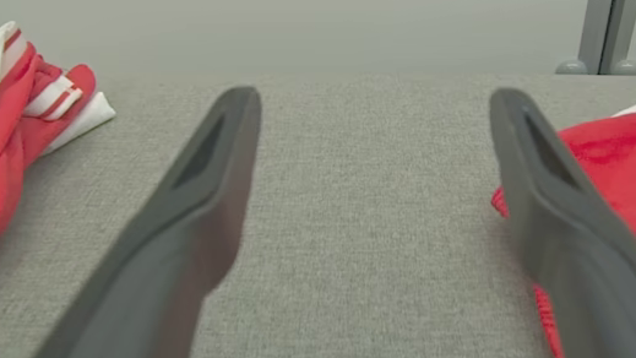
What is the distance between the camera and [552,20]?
2.273 ft

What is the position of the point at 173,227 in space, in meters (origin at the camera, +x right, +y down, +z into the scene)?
(-0.018, 0.006, 0.080)

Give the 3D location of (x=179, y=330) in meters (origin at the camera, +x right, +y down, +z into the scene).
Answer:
(-0.016, 0.017, 0.076)

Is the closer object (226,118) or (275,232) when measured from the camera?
(226,118)

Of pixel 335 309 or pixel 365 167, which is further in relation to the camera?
pixel 365 167

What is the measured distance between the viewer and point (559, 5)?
68.0 cm

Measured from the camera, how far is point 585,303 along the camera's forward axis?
7.0 centimetres

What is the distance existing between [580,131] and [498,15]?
44.3cm

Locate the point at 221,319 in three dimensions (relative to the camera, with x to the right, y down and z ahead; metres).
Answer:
(-0.038, 0.056, 0.266)

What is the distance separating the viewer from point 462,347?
0.798ft

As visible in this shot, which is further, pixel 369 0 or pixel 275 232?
pixel 369 0

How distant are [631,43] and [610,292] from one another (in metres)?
0.752

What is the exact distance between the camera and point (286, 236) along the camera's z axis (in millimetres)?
301

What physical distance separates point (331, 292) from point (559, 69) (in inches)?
22.63

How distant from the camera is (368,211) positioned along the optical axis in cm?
31.1

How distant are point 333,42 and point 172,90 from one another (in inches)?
13.19

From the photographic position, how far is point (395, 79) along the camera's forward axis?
1.451 ft

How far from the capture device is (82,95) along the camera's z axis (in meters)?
0.397

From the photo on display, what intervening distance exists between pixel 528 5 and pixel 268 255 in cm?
53.7

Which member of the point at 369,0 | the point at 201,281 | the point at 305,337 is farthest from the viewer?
the point at 369,0

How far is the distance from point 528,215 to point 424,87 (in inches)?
14.04

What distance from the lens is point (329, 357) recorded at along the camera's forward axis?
0.813 feet

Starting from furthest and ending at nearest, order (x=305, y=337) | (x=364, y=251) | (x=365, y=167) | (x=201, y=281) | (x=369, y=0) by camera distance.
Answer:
(x=369, y=0) → (x=365, y=167) → (x=364, y=251) → (x=305, y=337) → (x=201, y=281)
